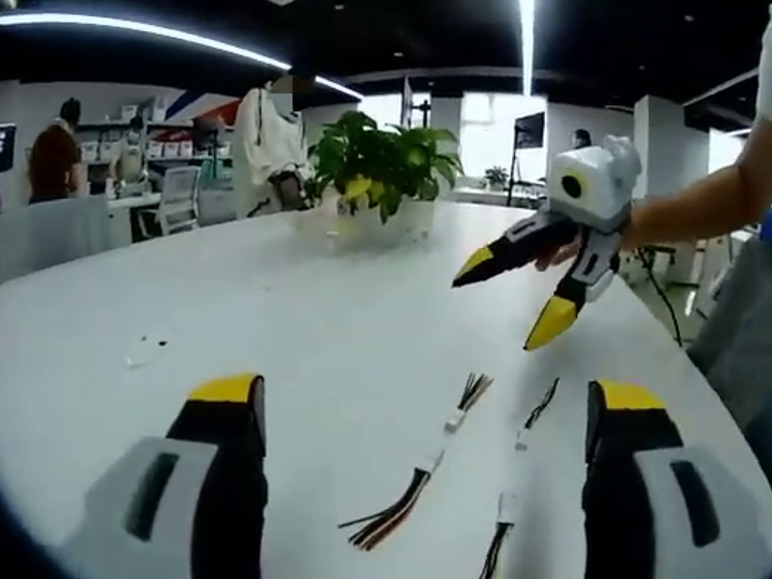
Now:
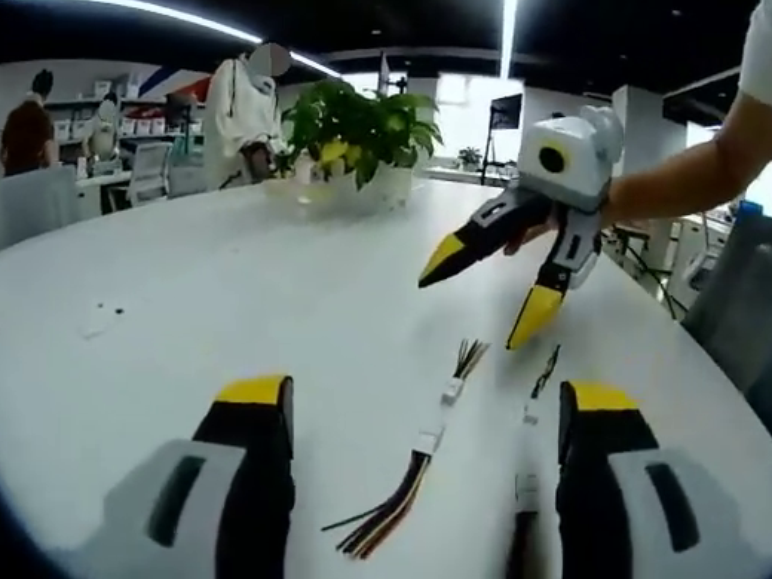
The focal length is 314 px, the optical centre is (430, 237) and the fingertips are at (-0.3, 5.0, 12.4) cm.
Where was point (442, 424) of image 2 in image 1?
[443, 447]
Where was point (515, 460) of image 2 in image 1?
[505, 480]
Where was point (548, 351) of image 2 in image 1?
[547, 383]
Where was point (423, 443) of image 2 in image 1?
[424, 462]
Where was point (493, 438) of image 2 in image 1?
[488, 460]
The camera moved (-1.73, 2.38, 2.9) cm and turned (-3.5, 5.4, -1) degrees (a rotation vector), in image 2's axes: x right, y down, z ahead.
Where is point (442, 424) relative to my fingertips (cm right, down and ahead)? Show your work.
Same point in image 1: (443, 447)
Lens distortion: large, but it has little effect on this depth
Corrected for the turn = (443, 447) rotated by (3.5, -5.4, 1) degrees = (410, 420)
Parallax in x = 410 − 442 = -32 px
Pixels from centre = 410 − 430 = -20 px
Depth = (focal length × move right − pixels from centre × move ahead) / parallax = (314 × (-1.73) − (-20) × 2.9) / (-32) = (-543.22 − (-58)) / (-32) = -485.22 / (-32) = 15.2 cm
Right of the camera ≈ 0.7 cm
Down from the camera ≈ 10.4 cm
From the fingertips = (right, down, depth) − fingertips = (0.7, 10.4, 15.2) − (-0.3, 5.0, 12.4) = (1.0, 5.4, 2.8) cm
Between the fingers? no
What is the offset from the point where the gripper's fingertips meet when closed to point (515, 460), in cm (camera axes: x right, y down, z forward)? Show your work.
Same point in image 1: (505, 480)
Lens distortion: large, but it has little effect on this depth
Corrected for the turn = (505, 480) rotated by (3.5, -5.4, 1) degrees = (468, 448)
Parallax in x = 468 − 515 = -47 px
Pixels from centre = 468 − 430 = 38 px
Depth = (focal length × move right − pixels from centre × move ahead) / parallax = (314 × (-1.73) − 38 × 2.9) / (-47) = (-543.22 − 110.2) / (-47) = -653.42 / (-47) = 13.9 cm
Right of the camera ≈ 4.8 cm
Down from the camera ≈ 12.6 cm
From the fingertips = (right, down, depth) − fingertips = (4.8, 12.6, 13.9) − (-0.3, 5.0, 12.4) = (5.1, 7.6, 1.5) cm
Between the fingers? no
